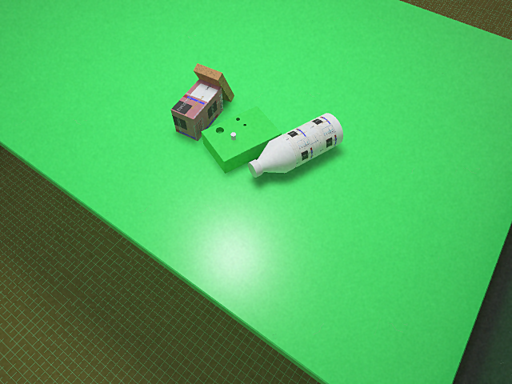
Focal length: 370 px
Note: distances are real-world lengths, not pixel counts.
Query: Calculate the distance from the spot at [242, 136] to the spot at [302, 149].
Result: 0.120 m
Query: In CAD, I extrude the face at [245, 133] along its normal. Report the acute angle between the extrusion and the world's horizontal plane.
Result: 90 degrees
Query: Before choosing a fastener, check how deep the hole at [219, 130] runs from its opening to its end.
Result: 0.012 m
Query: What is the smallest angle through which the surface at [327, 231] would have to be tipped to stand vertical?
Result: 90 degrees
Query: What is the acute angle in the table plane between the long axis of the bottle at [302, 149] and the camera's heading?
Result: 56 degrees
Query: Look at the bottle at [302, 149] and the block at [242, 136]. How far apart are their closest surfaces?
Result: 0.008 m
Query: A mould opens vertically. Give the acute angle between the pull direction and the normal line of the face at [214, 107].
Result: 90 degrees
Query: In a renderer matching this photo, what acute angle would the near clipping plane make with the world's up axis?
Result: 57 degrees
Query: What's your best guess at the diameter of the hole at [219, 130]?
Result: 0.016 m
